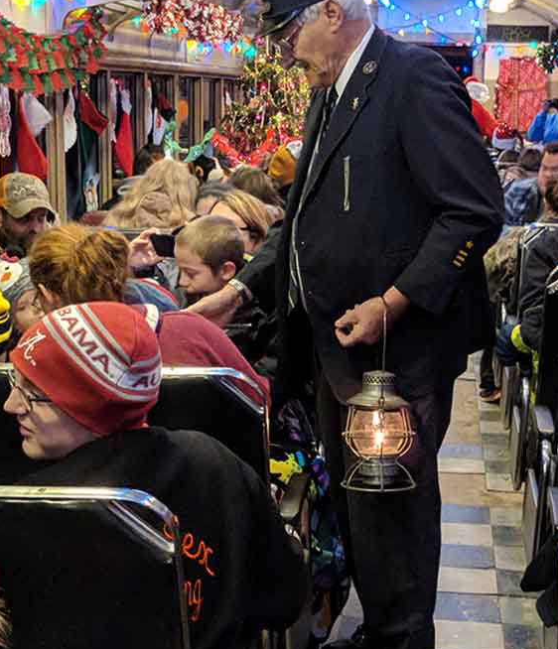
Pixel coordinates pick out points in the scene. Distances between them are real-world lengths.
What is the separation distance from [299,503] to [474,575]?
1.56 meters

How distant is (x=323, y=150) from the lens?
10.2ft

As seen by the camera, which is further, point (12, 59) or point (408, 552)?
point (12, 59)

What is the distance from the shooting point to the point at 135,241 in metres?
4.58

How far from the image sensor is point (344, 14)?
307cm

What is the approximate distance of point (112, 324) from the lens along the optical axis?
2051 mm

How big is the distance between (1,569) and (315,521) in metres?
1.99

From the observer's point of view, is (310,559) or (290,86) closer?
(310,559)

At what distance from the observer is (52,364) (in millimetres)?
2017

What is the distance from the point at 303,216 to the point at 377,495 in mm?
751

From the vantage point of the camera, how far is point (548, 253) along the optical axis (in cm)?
512

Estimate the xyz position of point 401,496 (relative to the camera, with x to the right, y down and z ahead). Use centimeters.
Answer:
(32, 45, 311)

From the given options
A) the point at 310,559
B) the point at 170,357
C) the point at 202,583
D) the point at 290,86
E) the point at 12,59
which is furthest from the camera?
the point at 290,86

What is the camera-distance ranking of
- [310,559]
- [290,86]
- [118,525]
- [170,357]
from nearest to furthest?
1. [118,525]
2. [170,357]
3. [310,559]
4. [290,86]

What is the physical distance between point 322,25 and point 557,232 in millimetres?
2376

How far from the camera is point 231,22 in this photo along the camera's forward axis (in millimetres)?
12892

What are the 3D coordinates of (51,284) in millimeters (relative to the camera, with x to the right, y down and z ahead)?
(-550, -96, 2935)

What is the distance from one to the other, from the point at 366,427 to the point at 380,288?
40 centimetres

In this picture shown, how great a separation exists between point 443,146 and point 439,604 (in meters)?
1.84

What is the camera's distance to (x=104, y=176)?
10.2 m

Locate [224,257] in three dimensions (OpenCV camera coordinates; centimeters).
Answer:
(-17, -21, 382)

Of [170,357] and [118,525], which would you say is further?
[170,357]

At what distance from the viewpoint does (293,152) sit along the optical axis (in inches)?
244
